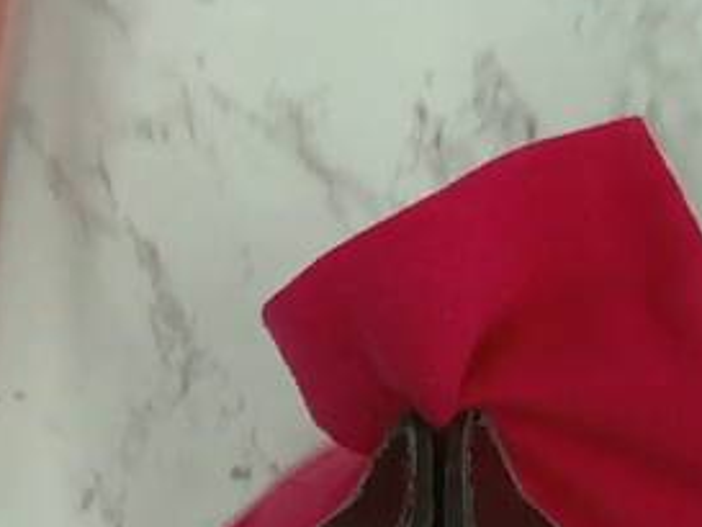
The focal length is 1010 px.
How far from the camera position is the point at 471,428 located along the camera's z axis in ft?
0.428

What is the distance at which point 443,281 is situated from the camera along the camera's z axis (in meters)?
0.145

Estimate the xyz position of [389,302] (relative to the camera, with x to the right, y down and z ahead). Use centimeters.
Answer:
(0.6, 0.6, 14.5)

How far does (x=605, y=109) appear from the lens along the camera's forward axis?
51.6 cm

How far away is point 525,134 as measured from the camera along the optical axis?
1.691ft

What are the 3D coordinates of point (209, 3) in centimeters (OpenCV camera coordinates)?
(-7.3, -13.6, 54.4)

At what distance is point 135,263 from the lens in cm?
51.1

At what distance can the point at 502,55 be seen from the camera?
0.527m

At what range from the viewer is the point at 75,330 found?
19.87 inches

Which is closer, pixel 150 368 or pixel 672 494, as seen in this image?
pixel 672 494

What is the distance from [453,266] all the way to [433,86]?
391 mm

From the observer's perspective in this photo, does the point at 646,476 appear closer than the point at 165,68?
Yes

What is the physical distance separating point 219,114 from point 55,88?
86mm

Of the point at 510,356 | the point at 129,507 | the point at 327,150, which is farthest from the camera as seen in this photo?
the point at 327,150

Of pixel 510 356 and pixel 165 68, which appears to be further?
pixel 165 68

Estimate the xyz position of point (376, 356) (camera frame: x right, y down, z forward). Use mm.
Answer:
(4, 14, 147)

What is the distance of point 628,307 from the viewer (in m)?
0.154

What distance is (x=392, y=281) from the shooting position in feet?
0.478

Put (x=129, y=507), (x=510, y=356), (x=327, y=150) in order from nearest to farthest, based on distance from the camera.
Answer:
1. (x=510, y=356)
2. (x=129, y=507)
3. (x=327, y=150)

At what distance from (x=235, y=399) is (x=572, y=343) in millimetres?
354

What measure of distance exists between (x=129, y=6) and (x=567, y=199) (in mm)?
441

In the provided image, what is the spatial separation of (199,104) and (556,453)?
40.7 centimetres

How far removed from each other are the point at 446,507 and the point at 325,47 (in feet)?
1.483
